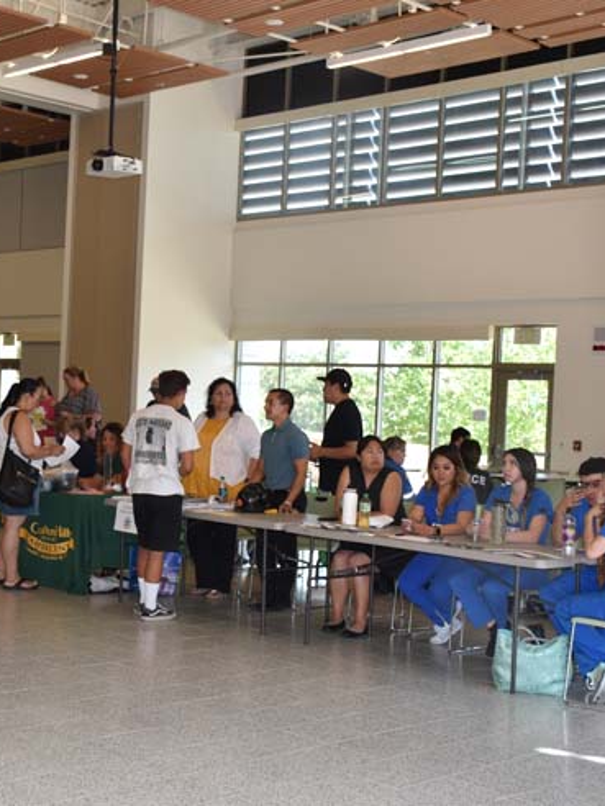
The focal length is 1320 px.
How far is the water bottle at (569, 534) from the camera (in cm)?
649.0
